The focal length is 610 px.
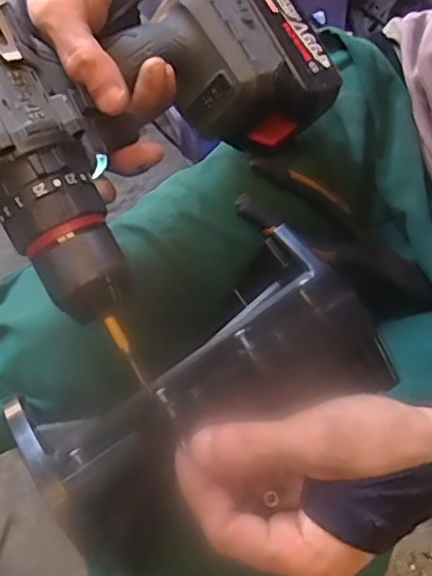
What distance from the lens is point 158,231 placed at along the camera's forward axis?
402mm

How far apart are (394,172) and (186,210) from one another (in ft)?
0.56

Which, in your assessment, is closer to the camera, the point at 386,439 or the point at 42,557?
the point at 386,439

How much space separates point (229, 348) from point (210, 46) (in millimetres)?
221

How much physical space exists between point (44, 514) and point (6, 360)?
1.663ft

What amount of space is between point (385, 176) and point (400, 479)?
0.913 ft

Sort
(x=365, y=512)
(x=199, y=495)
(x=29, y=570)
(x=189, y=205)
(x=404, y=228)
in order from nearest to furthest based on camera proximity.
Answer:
(x=365, y=512) < (x=199, y=495) < (x=189, y=205) < (x=404, y=228) < (x=29, y=570)

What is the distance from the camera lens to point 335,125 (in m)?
0.47

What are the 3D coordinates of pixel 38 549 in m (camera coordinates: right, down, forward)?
(-0.225, 0.331, 0.789)

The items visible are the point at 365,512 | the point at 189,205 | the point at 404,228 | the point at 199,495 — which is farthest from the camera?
the point at 404,228

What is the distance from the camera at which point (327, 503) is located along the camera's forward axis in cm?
24.8

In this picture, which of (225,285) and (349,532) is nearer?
(349,532)

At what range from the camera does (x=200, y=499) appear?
10.46 inches

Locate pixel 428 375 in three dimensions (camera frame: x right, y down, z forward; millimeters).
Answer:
(142, 58, 408)

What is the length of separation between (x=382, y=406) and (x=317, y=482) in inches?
1.63

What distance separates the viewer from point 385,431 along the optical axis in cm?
24.8

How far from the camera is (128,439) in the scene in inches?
11.42

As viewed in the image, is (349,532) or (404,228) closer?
(349,532)

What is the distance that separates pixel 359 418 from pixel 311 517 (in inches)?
1.76

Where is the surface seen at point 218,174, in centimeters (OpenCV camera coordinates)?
(0.2, -7.7, 41.4)

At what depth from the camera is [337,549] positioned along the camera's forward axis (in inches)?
9.57

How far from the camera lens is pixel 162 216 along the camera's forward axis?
0.40m

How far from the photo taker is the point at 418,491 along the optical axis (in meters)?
0.25
